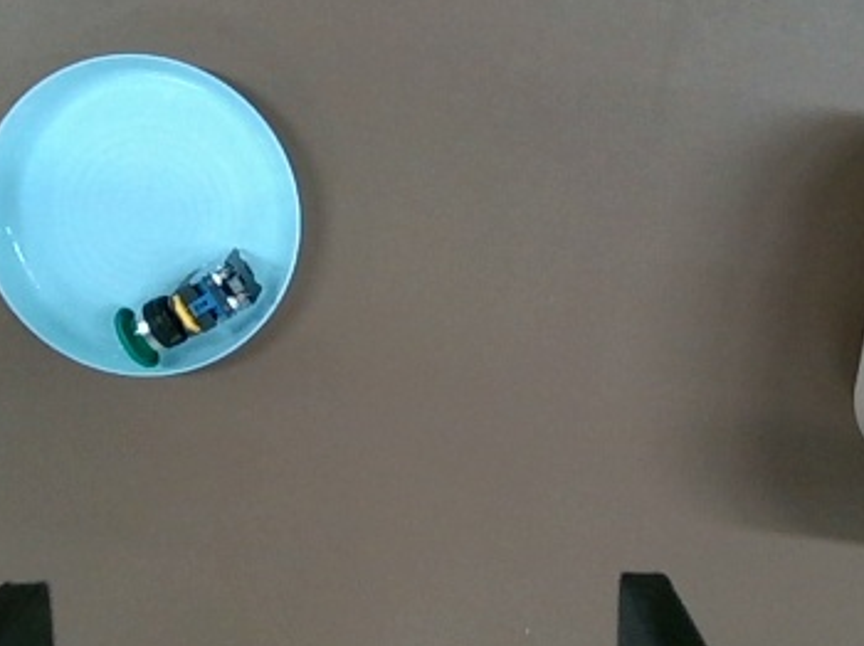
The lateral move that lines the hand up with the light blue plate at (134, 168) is 14.5 cm to the left.
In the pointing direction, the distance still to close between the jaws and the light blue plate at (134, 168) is 39.5 cm.
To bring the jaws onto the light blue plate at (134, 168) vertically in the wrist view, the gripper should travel 6.6 cm up.
